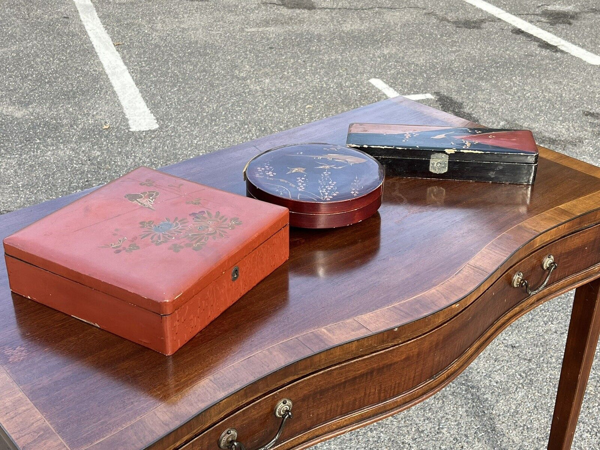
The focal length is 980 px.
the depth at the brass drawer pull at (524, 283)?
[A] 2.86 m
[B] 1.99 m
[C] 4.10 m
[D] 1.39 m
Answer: [D]
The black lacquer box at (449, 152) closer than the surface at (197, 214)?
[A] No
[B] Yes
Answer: [A]
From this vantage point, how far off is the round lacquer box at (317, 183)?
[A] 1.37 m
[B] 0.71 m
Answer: [A]
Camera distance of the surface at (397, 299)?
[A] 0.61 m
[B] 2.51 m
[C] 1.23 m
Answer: [C]
